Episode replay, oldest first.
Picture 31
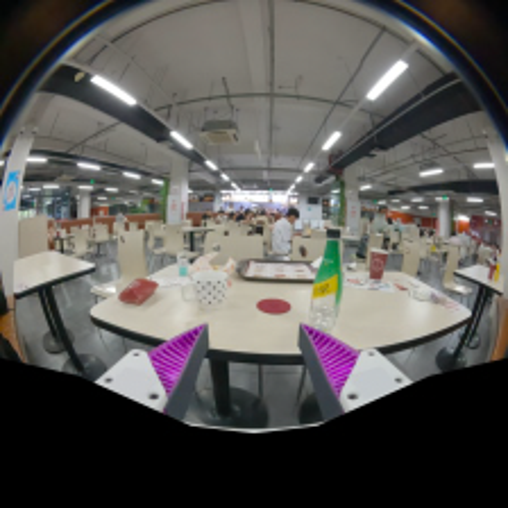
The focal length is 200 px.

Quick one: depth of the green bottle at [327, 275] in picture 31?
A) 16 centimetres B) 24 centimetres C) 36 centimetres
C)
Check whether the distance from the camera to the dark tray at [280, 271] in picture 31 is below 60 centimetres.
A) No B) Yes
A)
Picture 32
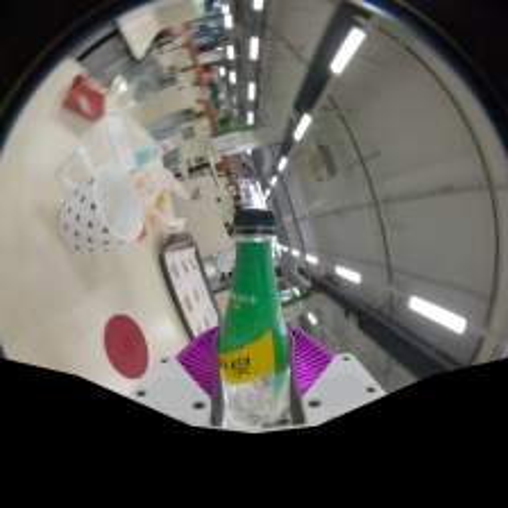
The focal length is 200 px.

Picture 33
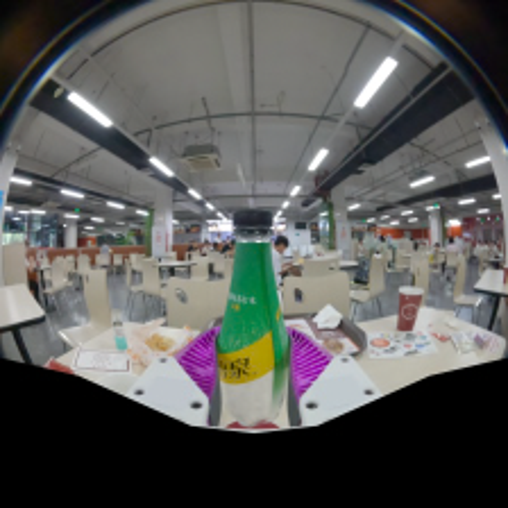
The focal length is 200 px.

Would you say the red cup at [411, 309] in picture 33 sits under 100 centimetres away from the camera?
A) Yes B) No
A)
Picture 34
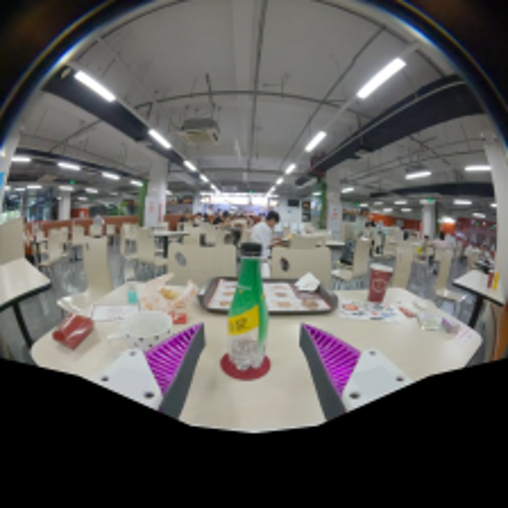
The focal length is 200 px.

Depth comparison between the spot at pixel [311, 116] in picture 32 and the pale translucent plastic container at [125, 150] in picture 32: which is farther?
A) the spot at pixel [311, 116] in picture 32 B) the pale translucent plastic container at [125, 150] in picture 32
A)
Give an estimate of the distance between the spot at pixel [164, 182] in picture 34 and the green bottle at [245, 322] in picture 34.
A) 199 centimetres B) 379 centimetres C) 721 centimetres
C)
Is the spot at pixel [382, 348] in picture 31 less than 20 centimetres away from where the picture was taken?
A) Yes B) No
B)
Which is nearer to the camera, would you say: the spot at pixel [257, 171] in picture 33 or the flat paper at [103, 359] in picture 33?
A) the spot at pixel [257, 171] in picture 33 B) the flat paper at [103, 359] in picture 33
B)
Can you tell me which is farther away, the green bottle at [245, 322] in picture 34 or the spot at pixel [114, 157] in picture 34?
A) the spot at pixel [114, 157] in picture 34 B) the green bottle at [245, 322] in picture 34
A)
